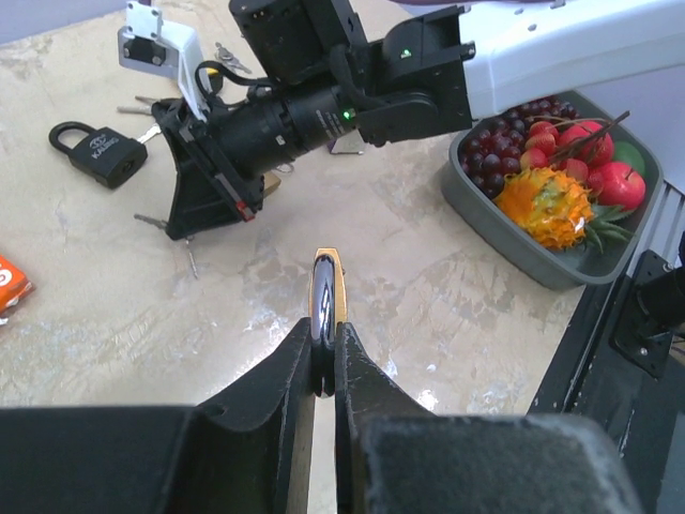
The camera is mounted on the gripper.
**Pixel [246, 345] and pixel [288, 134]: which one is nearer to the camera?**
Pixel [288, 134].

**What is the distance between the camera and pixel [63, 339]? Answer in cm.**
Roughly 34.3 centimetres.

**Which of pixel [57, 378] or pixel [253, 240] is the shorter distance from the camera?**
Pixel [57, 378].

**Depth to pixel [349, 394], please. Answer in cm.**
Roughly 8.3 centimetres.

